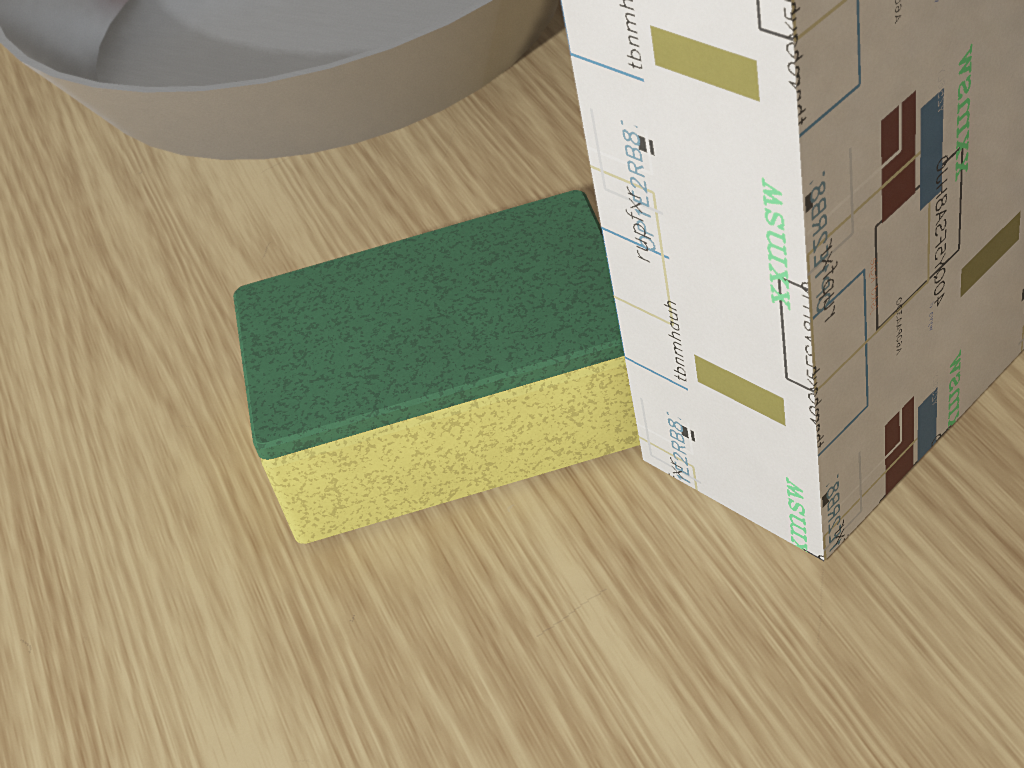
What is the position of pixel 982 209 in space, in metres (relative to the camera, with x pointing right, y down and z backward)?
(0.107, -0.040, -0.339)

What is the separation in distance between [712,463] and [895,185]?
0.295 feet

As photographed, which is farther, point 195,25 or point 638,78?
point 195,25

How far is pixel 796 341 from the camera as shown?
0.31 metres

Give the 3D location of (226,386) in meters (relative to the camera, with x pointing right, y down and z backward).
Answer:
(-0.085, 0.001, -0.442)

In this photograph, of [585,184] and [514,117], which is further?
[514,117]

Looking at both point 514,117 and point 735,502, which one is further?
point 514,117

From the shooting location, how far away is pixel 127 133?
1.797 ft

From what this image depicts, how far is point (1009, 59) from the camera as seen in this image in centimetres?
31.9

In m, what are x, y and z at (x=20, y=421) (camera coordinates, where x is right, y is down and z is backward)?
(-0.148, 0.011, -0.447)

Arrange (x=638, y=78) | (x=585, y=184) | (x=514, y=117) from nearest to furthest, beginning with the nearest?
1. (x=638, y=78)
2. (x=585, y=184)
3. (x=514, y=117)

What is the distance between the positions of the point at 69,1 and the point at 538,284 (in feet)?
1.01

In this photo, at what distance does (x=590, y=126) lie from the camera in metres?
0.32

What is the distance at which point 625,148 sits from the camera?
31.1cm

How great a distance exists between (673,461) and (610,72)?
11.6 centimetres

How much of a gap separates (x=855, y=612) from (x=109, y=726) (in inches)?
7.10

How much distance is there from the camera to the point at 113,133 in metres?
0.56

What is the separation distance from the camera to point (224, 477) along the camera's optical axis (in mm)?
414

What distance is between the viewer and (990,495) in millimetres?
361

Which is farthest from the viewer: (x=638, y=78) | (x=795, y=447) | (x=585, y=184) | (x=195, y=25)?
(x=195, y=25)

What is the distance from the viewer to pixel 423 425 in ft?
1.21

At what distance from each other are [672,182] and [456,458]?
10.6 centimetres

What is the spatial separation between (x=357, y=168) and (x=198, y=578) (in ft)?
0.58
